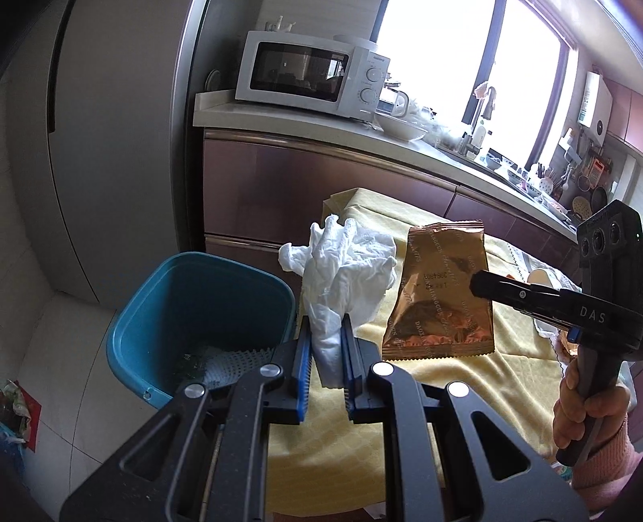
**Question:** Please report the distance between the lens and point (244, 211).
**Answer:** 65.6 cm, roughly.

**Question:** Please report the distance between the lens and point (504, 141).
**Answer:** 117.5 cm, roughly.

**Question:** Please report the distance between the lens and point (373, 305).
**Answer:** 12.7 cm, roughly.

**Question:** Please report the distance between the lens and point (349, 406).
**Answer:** 6.8 cm, roughly.

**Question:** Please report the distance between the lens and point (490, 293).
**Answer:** 14.8 cm, roughly.

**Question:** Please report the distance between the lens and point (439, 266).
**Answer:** 17.1 cm, roughly.

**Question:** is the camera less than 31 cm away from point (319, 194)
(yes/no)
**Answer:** no

